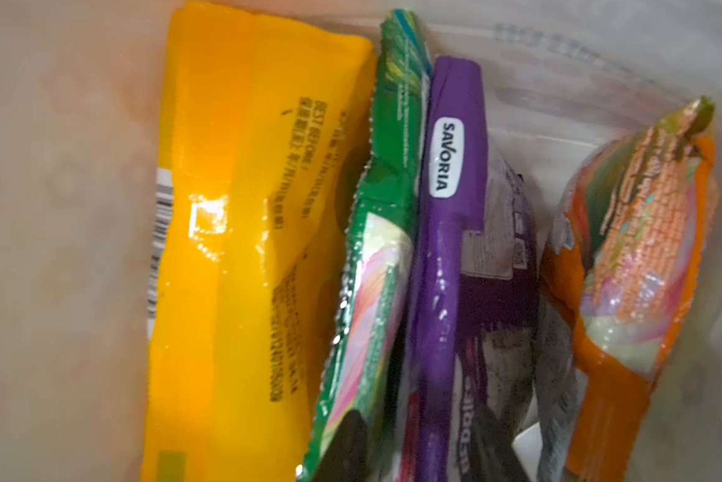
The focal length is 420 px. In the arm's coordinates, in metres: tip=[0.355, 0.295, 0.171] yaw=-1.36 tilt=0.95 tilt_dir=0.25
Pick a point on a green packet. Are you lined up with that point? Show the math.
Green packet: pixel (380, 237)
Spot straight below the gripper: (414, 431)
Gap right in the image ≈ -0.009 m
Gap up in the image ≈ 0.041 m
Image right, in the arm's axes = (cos(yaw), sin(yaw)) = (cos(-1.36), sin(-1.36)) = (0.209, -0.978)
Image up, in the arm's axes = (-sin(yaw), cos(yaw)) = (0.978, 0.209)
Move = gap right × image right + gap up × image up = -0.009 × (0.209, -0.978) + 0.041 × (0.978, 0.209) = (0.038, 0.017) m
New position = tip + move = (0.355, 0.295) + (0.038, 0.017) = (0.393, 0.312) m
Distance to move = √(0.038² + 0.017²) = 0.042 m
Lined up (within 0.02 m)? 0.042 ≥ 0.02, so no
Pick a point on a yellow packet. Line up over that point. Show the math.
Yellow packet: pixel (268, 85)
Spot straight below the gripper: (414, 431)
Gap right in the image ≈ -0.040 m
Gap up in the image ≈ 0.080 m
Image right, in the arm's axes = (cos(yaw), sin(yaw)) = (cos(-1.36), sin(-1.36)) = (0.209, -0.978)
Image up, in the arm's axes = (-sin(yaw), cos(yaw)) = (0.978, 0.209)
Move = gap right × image right + gap up × image up = -0.040 × (0.209, -0.978) + 0.080 × (0.978, 0.209) = (0.070, 0.056) m
New position = tip + move = (0.355, 0.295) + (0.070, 0.056) = (0.425, 0.351) m
Distance to move = √(0.070² + 0.056²) = 0.090 m
Lined up before moving (within 0.02 m)? 0.090 ≥ 0.02, so no
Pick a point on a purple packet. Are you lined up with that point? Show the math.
Purple packet: pixel (454, 343)
Spot straight below the gripper: (414, 431)
Gap right in the image ≈ 0.010 m
Gap up in the image ≈ 0.017 m
Image right, in the arm's axes = (cos(yaw), sin(yaw)) = (cos(-1.36), sin(-1.36)) = (0.209, -0.978)
Image up, in the arm's axes = (-sin(yaw), cos(yaw)) = (0.978, 0.209)
Move = gap right × image right + gap up × image up = 0.010 × (0.209, -0.978) + 0.017 × (0.978, 0.209) = (0.019, -0.006) m
New position = tip + move = (0.355, 0.295) + (0.019, -0.006) = (0.374, 0.289) m
Distance to move = √(0.019² + (-0.006)²) = 0.01992 m
Lined up (within 0.02 m)? 0.01992 < 0.02, so yes
